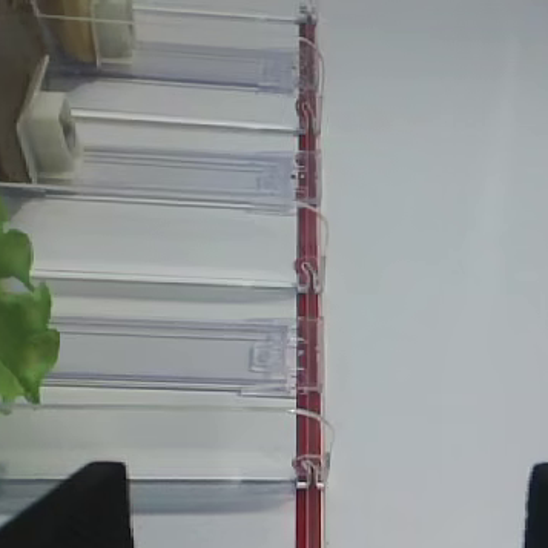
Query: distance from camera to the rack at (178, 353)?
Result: 13.3 inches
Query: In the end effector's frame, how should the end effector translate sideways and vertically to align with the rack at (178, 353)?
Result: left by 2.7 inches, down by 2.3 inches
